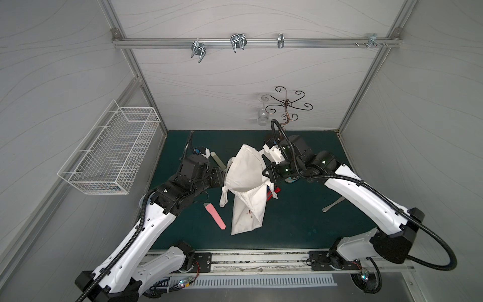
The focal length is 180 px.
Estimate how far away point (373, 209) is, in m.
0.428
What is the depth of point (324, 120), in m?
1.221
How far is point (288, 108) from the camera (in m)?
0.931
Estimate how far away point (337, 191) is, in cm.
47.8
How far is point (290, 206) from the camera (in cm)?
90.9
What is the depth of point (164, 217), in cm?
43.4
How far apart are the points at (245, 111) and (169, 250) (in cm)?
82.0
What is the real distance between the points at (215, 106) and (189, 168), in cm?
68.8
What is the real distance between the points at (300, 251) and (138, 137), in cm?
79.5
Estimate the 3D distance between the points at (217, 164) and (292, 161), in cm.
60.3
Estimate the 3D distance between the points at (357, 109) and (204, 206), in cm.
103.8
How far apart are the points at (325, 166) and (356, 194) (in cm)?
9.5
